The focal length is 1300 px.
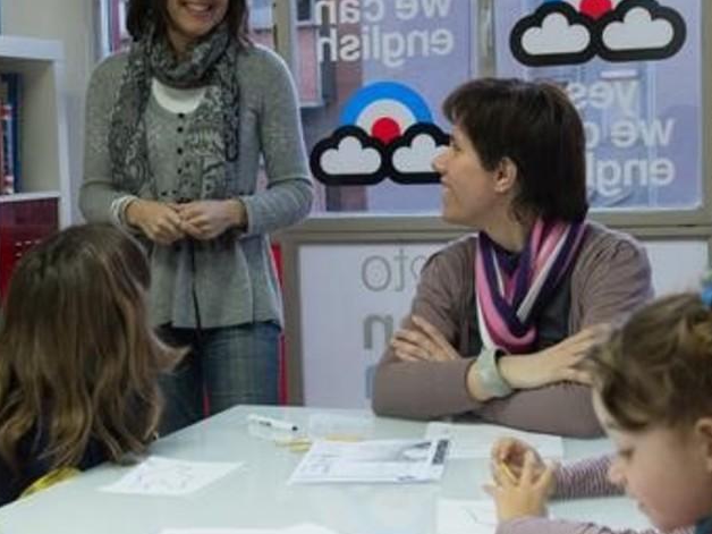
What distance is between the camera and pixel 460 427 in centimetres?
228

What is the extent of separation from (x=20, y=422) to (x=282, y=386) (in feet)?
6.59

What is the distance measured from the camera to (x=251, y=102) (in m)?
2.89

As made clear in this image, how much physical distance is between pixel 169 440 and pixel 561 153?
0.88 metres

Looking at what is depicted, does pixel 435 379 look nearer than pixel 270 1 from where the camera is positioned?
Yes

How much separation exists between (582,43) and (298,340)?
1187 mm

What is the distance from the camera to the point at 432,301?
2.46 meters

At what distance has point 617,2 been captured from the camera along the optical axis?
3539 millimetres

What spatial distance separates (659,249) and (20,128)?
1.77 metres

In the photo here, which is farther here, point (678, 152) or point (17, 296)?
point (678, 152)

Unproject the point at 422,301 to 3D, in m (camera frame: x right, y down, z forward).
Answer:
(0.13, 0.06, 2.48)

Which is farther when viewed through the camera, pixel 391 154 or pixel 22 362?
pixel 391 154

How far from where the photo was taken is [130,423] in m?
2.08

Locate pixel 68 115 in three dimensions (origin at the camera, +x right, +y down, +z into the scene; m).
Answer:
(-0.87, -0.46, 4.02)

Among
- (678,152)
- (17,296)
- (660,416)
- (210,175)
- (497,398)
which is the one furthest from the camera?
(678,152)

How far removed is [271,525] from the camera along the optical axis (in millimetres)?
1705

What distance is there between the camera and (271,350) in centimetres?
286

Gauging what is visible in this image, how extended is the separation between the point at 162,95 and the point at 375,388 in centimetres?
89

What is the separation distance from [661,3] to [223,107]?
4.41 ft

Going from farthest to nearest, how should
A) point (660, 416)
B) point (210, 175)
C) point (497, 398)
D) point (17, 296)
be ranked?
point (210, 175) > point (497, 398) > point (17, 296) > point (660, 416)

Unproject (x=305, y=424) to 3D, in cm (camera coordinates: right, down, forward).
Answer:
(-9, 29, 238)

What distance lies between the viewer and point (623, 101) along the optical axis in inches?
141

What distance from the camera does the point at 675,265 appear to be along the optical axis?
355cm
